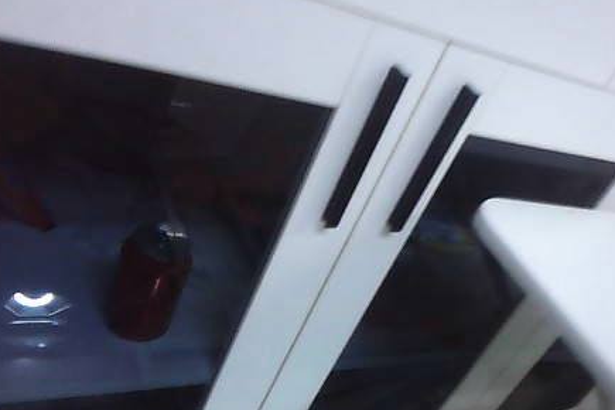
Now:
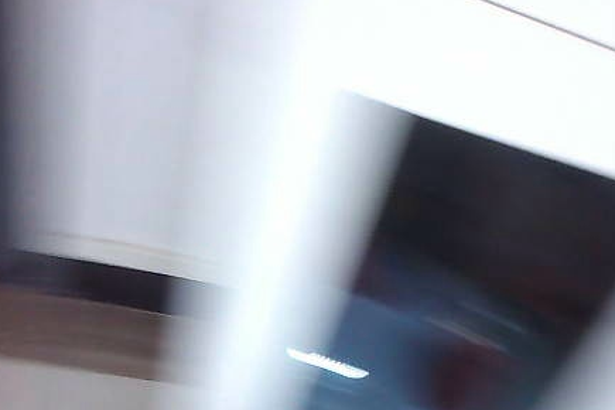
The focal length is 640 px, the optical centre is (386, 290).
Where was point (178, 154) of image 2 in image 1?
out of view
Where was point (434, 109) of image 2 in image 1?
[7, 31]
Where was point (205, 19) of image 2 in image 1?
out of view
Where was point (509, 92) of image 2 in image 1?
[91, 8]
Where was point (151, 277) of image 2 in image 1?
out of view
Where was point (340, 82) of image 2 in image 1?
out of view
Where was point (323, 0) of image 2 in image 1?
out of view
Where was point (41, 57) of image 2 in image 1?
out of view
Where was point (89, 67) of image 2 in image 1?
out of view
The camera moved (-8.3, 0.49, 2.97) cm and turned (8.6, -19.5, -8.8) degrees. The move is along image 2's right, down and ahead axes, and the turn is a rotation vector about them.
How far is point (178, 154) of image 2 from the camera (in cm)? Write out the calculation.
In image 1: out of view, so can't triangulate
Depth ≈ 110.3 cm
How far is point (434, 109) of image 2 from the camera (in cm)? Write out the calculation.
In image 1: (7, 31)
Lens distortion: small
With the camera's turn undone = (7, 31) rotated by (-8.6, 19.5, 8.8) degrees = (299, 129)
Parallax in x = 299 - 434 = -135 px
Pixels from centre = 299 - 386 = -87 px
Depth = (focal length · move right - pixels from centre · move ahead) / parallax = (640 · (-8.3) - (-87) · 2.97) / (-135) = (-5312 - (-258.39)) / (-135) = -5053.61 / (-135) = 37.4 cm
